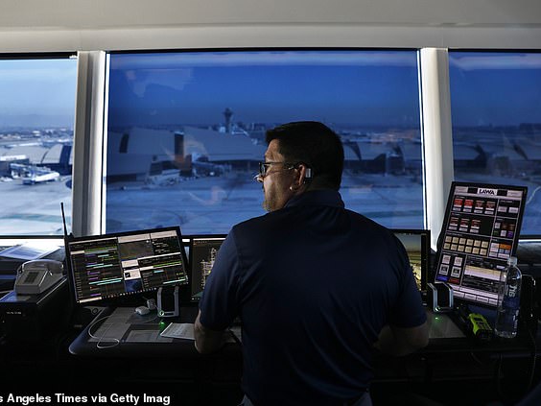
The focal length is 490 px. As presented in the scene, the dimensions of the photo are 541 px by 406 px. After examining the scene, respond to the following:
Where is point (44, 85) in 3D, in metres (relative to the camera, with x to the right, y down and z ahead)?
(-1.62, -0.84, 3.49)

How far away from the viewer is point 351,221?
1.38 metres

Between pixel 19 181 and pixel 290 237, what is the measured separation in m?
2.99

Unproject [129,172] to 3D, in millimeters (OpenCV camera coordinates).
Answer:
(-1022, -222, 3518)

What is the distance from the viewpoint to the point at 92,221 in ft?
11.1

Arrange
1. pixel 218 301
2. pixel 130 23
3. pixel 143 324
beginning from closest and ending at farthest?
pixel 218 301 → pixel 143 324 → pixel 130 23

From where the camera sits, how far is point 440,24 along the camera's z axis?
317 cm

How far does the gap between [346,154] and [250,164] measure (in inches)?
27.7

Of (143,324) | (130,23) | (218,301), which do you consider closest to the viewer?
(218,301)

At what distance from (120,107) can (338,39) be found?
1.61 metres

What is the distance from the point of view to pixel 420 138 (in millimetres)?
3519

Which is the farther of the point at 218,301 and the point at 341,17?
the point at 341,17

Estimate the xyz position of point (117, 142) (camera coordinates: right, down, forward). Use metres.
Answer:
(-1.10, -0.44, 3.51)

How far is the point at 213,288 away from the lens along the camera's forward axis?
1394 millimetres

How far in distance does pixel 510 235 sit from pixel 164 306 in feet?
6.10

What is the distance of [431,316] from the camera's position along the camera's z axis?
251 cm

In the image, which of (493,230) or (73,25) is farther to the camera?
(73,25)

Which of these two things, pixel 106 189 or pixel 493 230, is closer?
pixel 493 230

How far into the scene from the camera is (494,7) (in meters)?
3.16

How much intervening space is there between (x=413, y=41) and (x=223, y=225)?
5.94 feet

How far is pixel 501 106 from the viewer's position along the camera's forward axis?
3495mm

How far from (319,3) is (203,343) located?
2380mm

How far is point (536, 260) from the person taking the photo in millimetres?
2999
